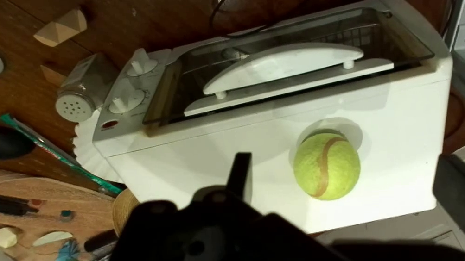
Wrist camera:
**26 mm: is the ball at x=325, y=158 wider than that?
A: Yes B: No**
A

**In this picture, how far from the camera is the ball at x=325, y=158?
A: 214 mm B: 308 mm**
B

